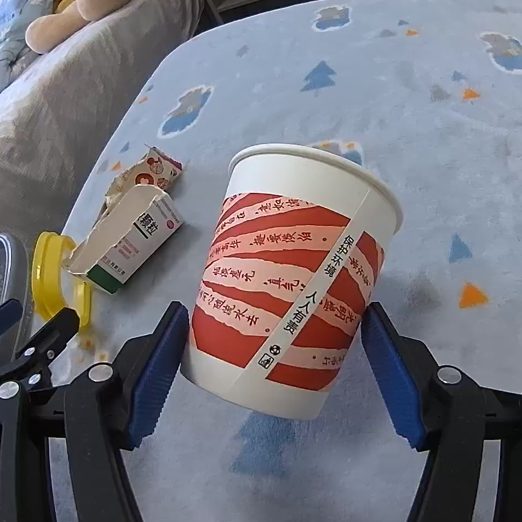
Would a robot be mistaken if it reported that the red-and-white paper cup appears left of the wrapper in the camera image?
yes
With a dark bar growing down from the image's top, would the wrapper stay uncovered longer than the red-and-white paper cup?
no
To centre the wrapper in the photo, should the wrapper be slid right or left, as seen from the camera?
right
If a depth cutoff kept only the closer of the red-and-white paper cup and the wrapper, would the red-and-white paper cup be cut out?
no
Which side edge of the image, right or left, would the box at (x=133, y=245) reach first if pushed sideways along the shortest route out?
left
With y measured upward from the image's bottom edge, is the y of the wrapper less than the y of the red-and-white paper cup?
no
